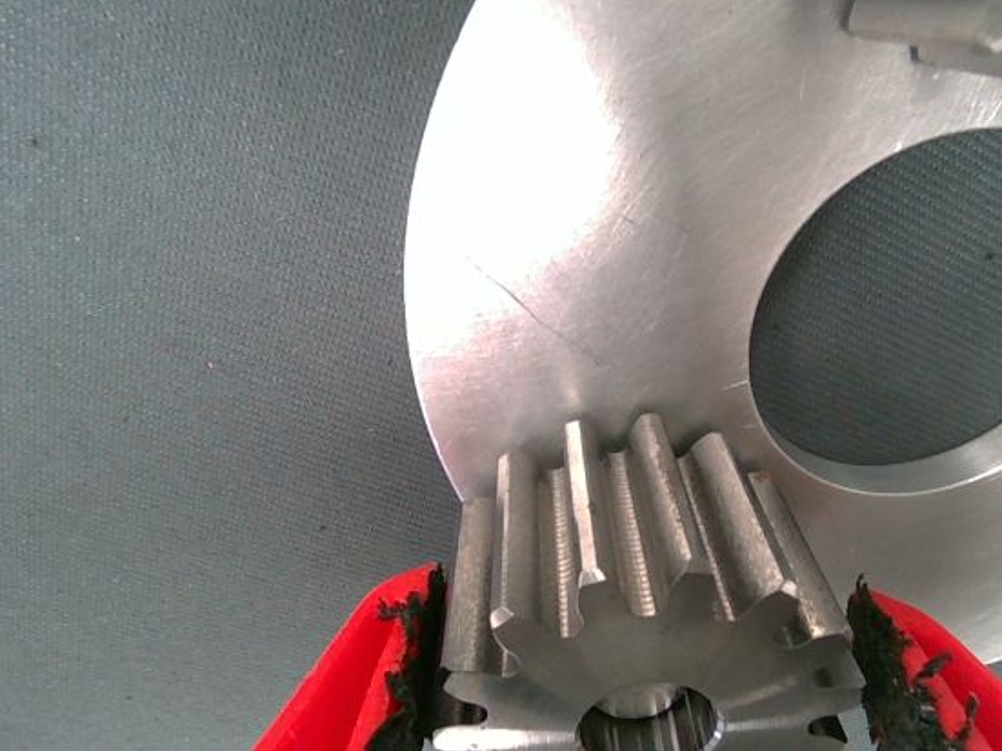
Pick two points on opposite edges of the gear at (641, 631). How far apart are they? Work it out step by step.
Physical size ≈ 4.4 cm
Edge pixels: (449, 612), (847, 652)
Size in pixels = √((847 - 449)² + (652 - 612)²) = 400 px
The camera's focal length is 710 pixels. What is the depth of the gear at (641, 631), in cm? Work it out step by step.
Depth = focal length · physical size / size in pixels = 710 · 4.4 / 400 = 7.8 cm
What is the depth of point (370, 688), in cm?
7.2
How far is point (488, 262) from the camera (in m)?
0.084
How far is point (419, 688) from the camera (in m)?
0.079
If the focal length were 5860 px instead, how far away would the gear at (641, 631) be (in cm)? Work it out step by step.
Depth = focal length · physical size / size in pixels = 5860 · 4.4 / 400 = 64.5 cm
